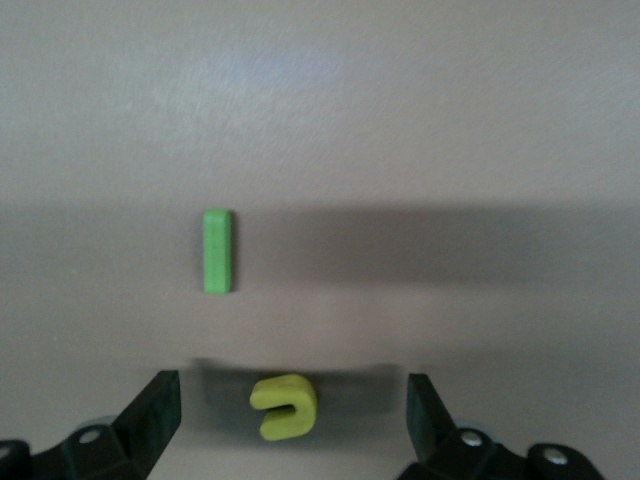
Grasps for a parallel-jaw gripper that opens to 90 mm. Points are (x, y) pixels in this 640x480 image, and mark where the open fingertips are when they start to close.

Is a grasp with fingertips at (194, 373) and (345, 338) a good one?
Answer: No

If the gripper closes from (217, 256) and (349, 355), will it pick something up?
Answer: No

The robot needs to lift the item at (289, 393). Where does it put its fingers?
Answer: [[232, 410], [343, 392]]

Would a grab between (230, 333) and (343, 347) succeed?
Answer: No

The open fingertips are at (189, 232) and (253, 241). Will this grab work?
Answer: Yes

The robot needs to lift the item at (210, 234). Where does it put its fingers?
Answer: [[182, 248], [261, 251]]

